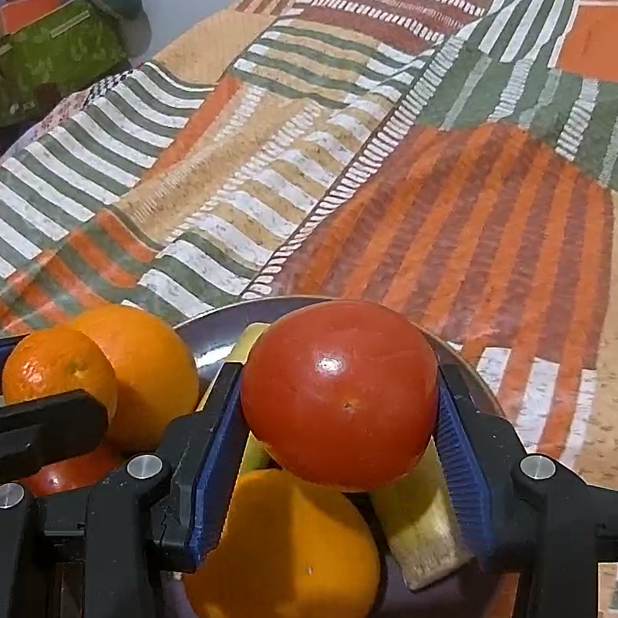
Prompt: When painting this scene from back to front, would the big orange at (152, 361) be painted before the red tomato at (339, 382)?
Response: yes

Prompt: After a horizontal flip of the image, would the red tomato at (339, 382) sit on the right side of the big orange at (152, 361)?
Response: no

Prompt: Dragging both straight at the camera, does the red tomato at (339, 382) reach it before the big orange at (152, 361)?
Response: yes

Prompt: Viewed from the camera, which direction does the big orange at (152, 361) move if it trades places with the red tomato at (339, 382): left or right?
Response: right

